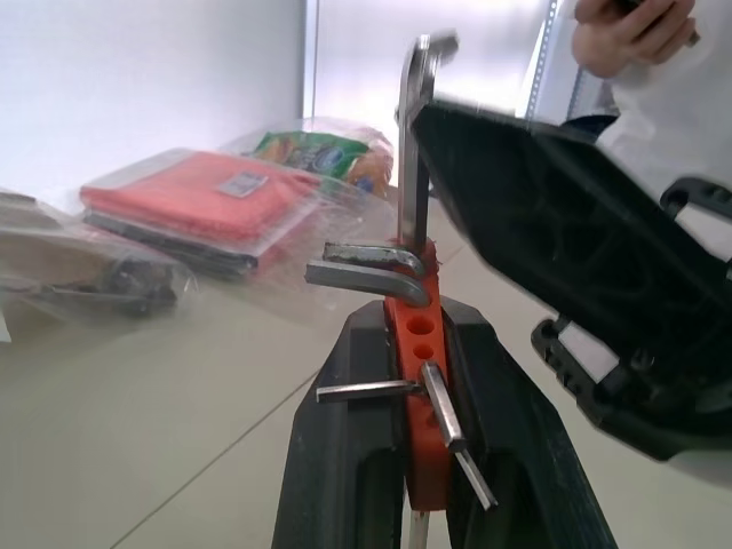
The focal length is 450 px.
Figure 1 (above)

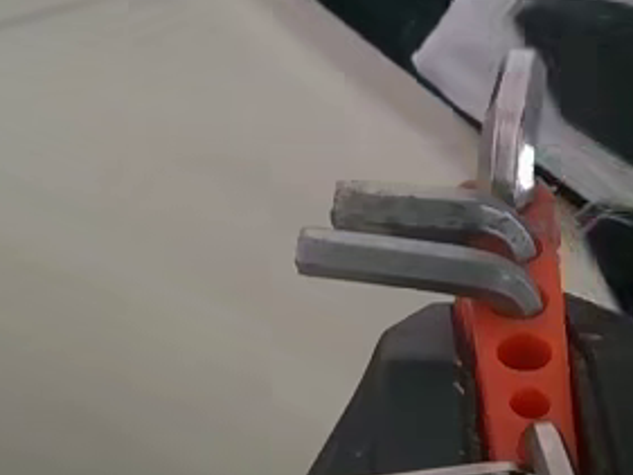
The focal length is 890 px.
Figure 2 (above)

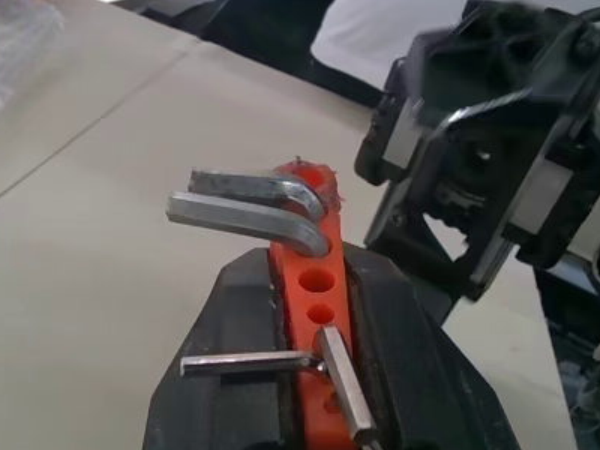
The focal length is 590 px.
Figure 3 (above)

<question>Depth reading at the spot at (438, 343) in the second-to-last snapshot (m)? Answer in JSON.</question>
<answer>{"estimate_m": 0.081}</answer>
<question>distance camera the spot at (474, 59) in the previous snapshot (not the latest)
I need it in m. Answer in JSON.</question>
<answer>{"estimate_m": 0.650}</answer>
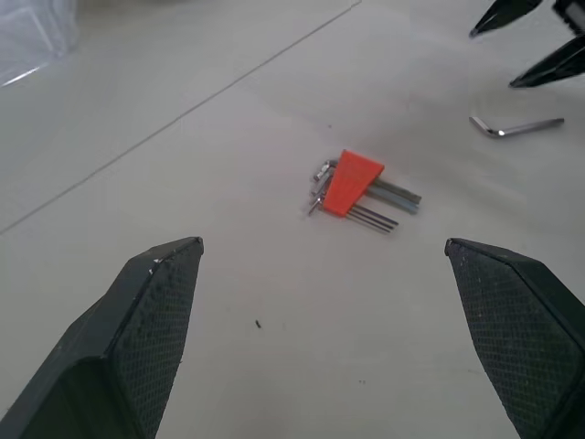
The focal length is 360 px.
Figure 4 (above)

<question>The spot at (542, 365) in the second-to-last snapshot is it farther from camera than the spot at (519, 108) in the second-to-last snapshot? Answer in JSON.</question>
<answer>{"estimate": true}</answer>
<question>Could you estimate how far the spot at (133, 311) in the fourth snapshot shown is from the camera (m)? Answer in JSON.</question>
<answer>{"estimate_m": 0.062}</answer>
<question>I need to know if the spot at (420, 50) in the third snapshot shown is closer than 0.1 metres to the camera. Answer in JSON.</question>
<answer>{"estimate": false}</answer>
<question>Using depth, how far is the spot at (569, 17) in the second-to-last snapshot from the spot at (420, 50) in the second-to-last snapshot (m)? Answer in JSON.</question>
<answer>{"estimate_m": 0.036}</answer>
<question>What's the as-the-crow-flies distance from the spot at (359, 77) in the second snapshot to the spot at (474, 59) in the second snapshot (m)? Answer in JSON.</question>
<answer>{"estimate_m": 0.115}</answer>
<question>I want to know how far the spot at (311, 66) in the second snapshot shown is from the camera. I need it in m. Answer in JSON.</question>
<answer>{"estimate_m": 0.525}</answer>
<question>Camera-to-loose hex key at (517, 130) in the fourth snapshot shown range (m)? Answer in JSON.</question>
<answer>{"estimate_m": 0.271}</answer>
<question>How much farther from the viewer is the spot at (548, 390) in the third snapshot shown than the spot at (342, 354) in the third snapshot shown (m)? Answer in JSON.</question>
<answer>{"estimate_m": 0.343}</answer>
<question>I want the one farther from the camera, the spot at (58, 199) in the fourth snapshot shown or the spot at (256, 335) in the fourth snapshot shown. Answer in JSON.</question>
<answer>{"estimate": "spot at (58, 199) in the fourth snapshot shown"}</answer>
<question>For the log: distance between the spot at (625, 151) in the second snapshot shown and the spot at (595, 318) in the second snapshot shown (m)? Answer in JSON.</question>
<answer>{"estimate_m": 0.127}</answer>
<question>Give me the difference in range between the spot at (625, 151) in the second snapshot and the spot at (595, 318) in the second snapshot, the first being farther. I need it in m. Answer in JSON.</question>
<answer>{"estimate_m": 0.116}</answer>
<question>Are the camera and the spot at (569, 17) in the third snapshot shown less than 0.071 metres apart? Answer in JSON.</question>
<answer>{"estimate": false}</answer>
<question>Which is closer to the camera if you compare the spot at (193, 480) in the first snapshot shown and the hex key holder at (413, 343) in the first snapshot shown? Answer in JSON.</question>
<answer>{"estimate": "hex key holder at (413, 343) in the first snapshot shown"}</answer>
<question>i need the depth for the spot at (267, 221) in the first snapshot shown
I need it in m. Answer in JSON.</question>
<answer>{"estimate_m": 0.485}</answer>
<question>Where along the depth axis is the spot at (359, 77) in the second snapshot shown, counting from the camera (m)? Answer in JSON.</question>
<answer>{"estimate_m": 0.581}</answer>
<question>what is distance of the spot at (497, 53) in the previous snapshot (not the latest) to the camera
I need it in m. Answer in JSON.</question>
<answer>{"estimate_m": 0.153}</answer>
